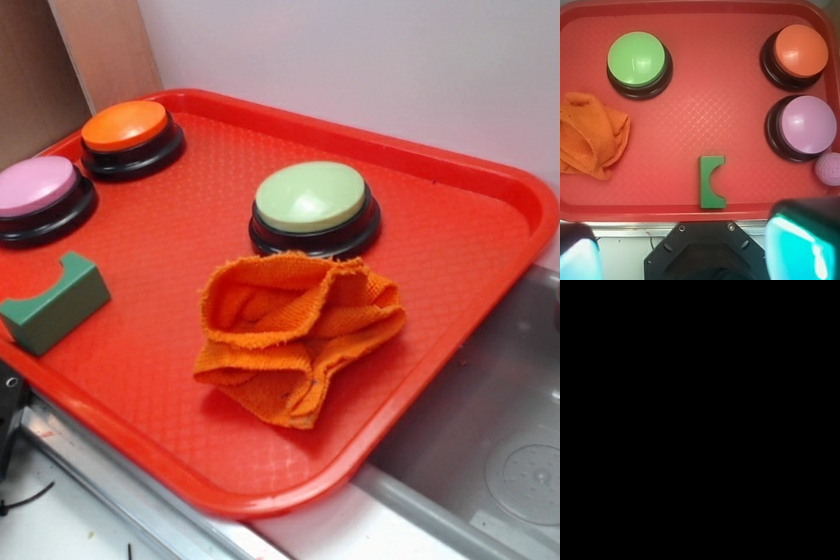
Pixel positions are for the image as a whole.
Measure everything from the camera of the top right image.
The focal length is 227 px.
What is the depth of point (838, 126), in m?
0.294
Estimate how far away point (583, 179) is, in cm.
29.7
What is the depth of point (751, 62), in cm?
30.9
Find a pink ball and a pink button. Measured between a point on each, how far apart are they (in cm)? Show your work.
Pink ball: pixel (832, 169), depth ≈ 26.5 cm
Pink button: pixel (808, 124), depth ≈ 26.2 cm
Difference in the image plane ≈ 6.2 cm
Depth difference = 26.5 - 26.2 = 0.3 cm
Distance = √(difference in the image plane² + depth difference²) = √(6.2² + 0.3²) = 6.2 cm
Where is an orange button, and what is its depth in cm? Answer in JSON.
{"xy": [801, 49], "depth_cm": 27.7}
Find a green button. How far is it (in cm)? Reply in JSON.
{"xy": [637, 59], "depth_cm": 28.5}
